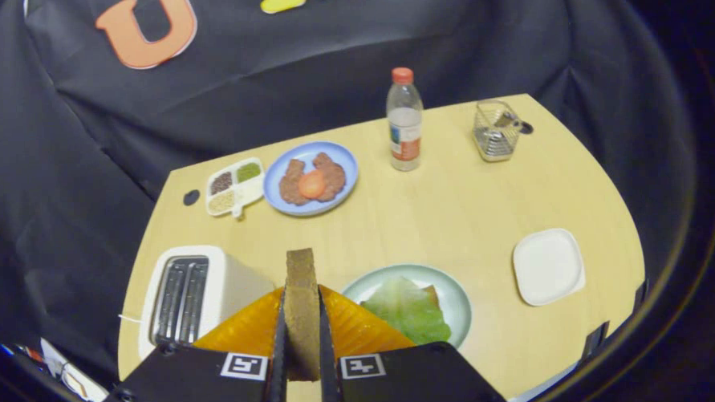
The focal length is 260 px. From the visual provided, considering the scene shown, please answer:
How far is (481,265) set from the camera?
0.376 meters

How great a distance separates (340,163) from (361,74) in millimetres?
331

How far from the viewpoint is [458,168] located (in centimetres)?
51.8

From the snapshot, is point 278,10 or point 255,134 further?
point 255,134

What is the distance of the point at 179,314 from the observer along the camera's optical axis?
212 millimetres

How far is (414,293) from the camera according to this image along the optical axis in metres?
0.343

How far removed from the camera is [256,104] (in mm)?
659

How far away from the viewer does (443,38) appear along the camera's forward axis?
1.897 ft

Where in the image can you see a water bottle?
(405,120)

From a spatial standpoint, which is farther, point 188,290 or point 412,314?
point 412,314

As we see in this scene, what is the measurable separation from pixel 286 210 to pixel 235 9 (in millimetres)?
594

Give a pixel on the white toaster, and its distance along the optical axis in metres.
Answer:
[190, 299], 0.227 metres

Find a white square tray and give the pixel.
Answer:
[547,266]

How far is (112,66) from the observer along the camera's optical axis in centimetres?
37.9

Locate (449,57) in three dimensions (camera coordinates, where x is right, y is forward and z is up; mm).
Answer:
(309, 632, 477)

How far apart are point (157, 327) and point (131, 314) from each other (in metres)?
0.332

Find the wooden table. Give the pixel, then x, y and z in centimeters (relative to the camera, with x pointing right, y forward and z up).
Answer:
[451,203], at (17.9, 46.7, -0.9)

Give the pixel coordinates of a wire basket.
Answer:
[496, 131]

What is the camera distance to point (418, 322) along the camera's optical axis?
302mm

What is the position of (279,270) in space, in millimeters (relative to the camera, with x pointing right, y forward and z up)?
(-129, 422, -141)

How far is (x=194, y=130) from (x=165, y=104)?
140 millimetres

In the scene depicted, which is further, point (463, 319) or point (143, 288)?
point (143, 288)

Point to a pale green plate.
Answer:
(455, 294)
